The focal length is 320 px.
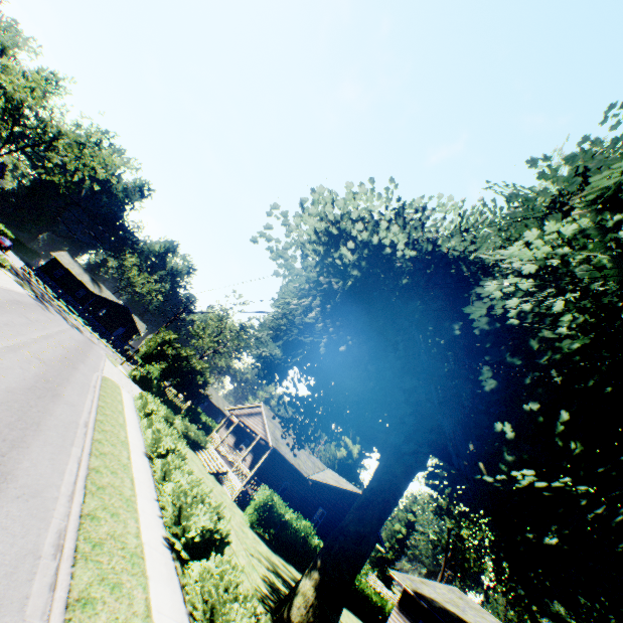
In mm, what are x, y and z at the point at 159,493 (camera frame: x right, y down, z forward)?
(-5875, 7039, 12483)

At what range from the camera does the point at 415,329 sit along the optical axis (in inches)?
333

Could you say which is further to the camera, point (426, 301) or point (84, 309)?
point (84, 309)

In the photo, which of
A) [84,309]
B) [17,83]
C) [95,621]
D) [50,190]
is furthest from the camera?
[50,190]

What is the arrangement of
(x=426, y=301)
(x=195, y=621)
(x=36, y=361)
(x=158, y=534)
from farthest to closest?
1. (x=36, y=361)
2. (x=426, y=301)
3. (x=158, y=534)
4. (x=195, y=621)

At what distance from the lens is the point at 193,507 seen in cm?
1030

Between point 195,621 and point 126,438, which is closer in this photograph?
point 195,621

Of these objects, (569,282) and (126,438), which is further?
(126,438)

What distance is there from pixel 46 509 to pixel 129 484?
4494 millimetres

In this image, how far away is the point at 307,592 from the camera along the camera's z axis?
1129 cm

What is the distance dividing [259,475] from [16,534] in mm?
27877

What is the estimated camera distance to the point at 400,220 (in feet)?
34.5

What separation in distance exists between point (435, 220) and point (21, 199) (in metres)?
95.9

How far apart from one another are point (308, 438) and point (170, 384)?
159ft

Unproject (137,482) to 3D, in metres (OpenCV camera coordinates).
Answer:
(-6.32, 6.21, 11.71)

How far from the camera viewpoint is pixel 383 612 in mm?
24716

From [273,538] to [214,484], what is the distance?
545 centimetres

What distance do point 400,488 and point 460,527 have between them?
4529 cm

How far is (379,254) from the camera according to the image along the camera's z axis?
33.7 feet

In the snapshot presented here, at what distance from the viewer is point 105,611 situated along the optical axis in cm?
560

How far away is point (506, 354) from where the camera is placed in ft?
28.7

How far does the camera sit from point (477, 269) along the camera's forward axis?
38.4ft

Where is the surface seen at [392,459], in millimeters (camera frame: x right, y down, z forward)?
(3377, 6184, 13593)
